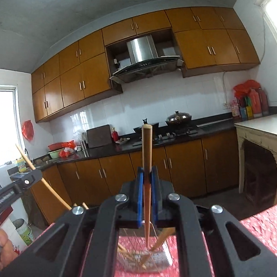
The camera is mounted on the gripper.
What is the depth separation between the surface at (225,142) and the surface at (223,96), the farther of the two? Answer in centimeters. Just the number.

41

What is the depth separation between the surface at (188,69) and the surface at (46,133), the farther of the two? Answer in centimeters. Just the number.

88

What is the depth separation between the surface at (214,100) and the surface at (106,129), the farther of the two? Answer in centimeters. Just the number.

35

